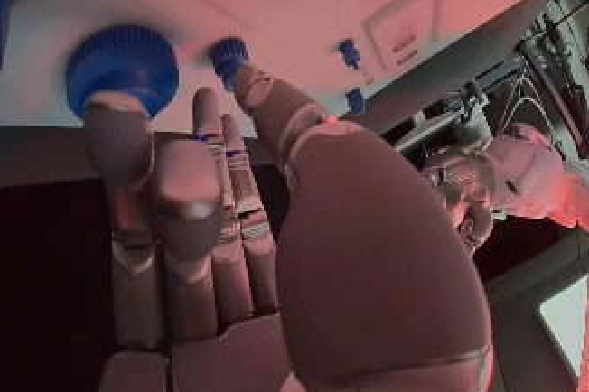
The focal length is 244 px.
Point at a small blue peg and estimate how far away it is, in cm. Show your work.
Position in the image: (230, 58)
Edges: (214, 71), (247, 55)
Size in pixels = sqrt((247 - 214)**2 + (71 - 55)**2) = 37 px
Physical size ~ 2.0 cm
Distance = focal length * physical size / size in pixels = 244 * 2.0 / 37 = 13.2 cm
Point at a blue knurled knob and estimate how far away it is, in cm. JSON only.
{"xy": [120, 68], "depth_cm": 9.3}
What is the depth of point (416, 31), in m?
0.197
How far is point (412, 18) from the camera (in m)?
0.177
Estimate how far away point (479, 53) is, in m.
0.372
